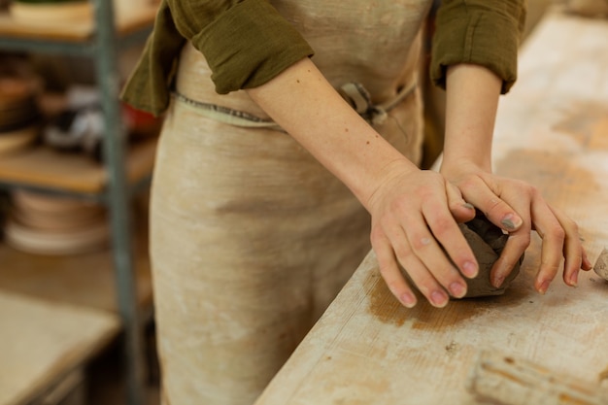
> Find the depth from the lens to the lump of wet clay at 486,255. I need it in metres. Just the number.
1.190
